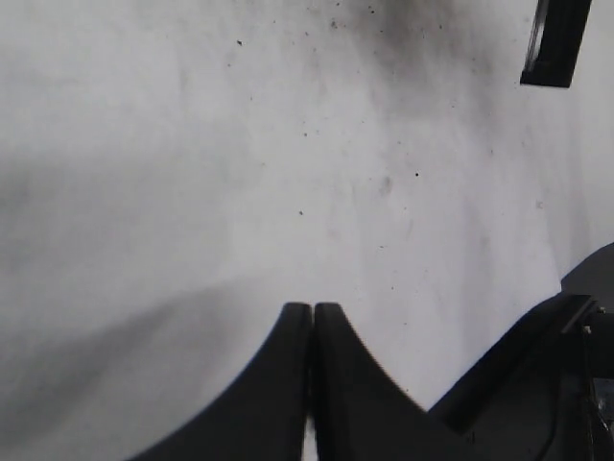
additional distance pixel 589,135 beyond pixel 575,313	169 mm.
nearer item, pixel 22,328 vs pixel 435,80	Pixel 22,328.
camera depth of pixel 8,128	117 mm.
lens-to-pixel 122,300 distance	134 mm.
pixel 435,80 to pixel 589,135 dist	417 mm.
camera depth of pixel 21,73	121 mm.
distance between pixel 8,128 and pixel 22,328	49 mm.
